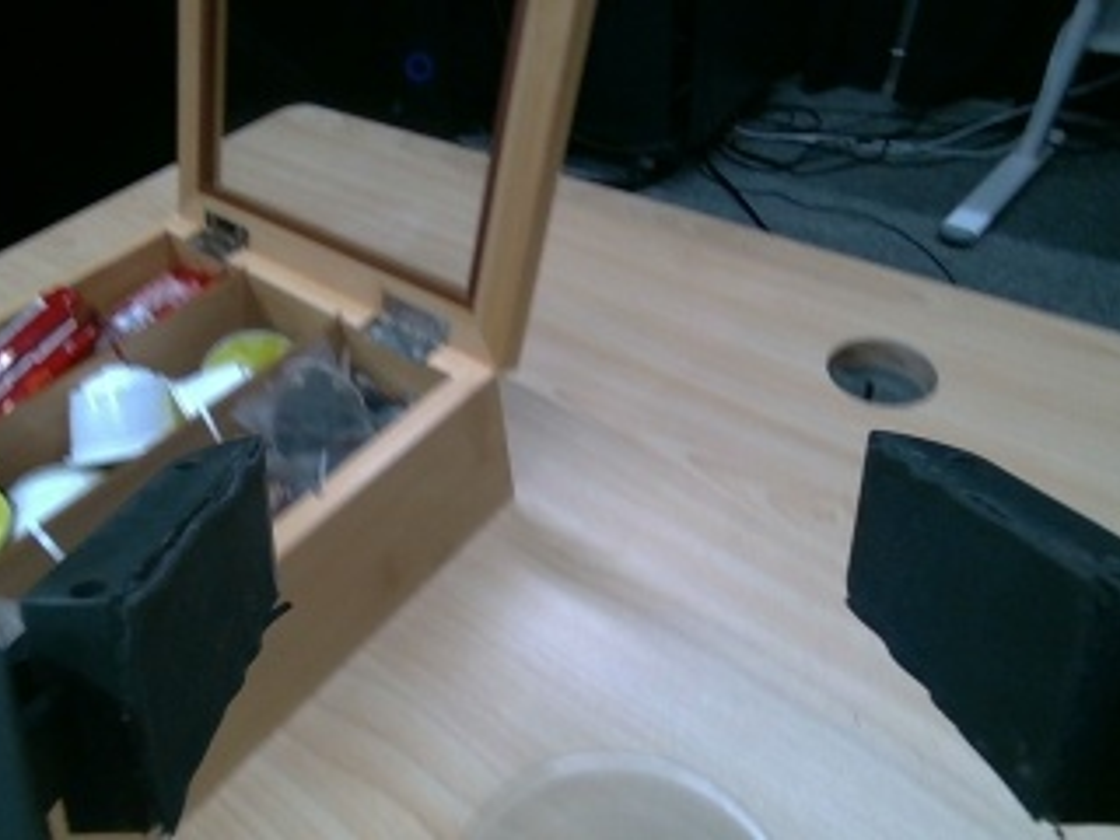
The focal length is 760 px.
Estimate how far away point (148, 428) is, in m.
0.302
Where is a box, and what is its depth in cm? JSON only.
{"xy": [418, 320], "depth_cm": 30.9}
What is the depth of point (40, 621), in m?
0.061
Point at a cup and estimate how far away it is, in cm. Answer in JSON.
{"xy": [124, 407], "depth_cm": 30.1}
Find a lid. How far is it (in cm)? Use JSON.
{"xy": [386, 190], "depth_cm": 33.9}
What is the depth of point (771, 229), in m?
1.593
